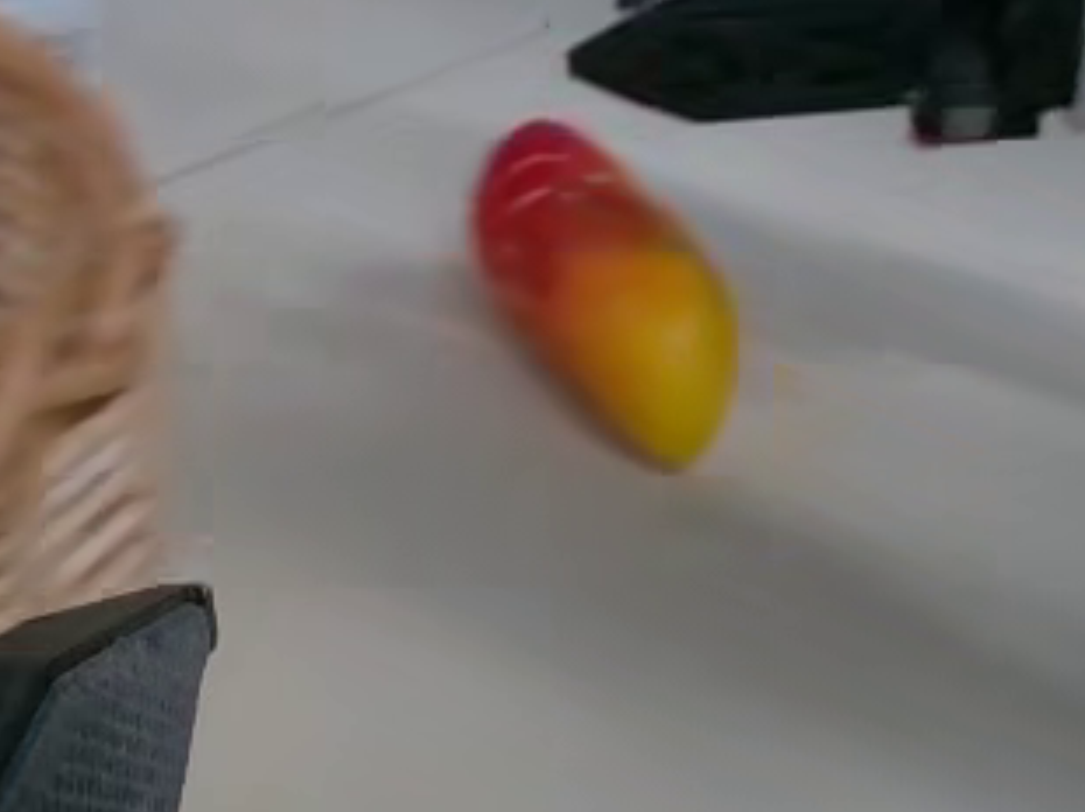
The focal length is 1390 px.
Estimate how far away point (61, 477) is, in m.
0.15
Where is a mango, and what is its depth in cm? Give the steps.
Pixel: (610, 285)
Edges: (535, 364), (676, 222)
Apparent span = √((676 - 535)² + (364 - 222)²) = 200 px
Real span ≈ 4.9 cm
Distance from the camera = focal length · real span / apparent span = 1390 · 4.9 / 200 = 34.1 cm
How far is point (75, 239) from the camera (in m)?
0.16
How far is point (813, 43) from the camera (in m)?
0.28
